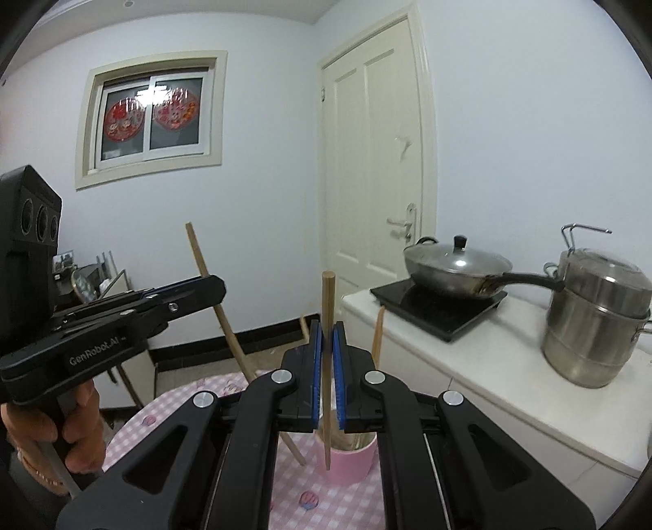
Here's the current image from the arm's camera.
A string stretched from point x=234, y=85 to point x=405, y=159 would measure 1.20 meters.
Along the camera's viewing axis, point x=234, y=85 is 1.26 meters out.
The distance from the camera to point x=242, y=230 is 1.56 meters.
The range from the camera to point x=280, y=133 is 1.49 meters.
Going straight from point x=269, y=332 to point x=282, y=195 covers 0.99 meters.
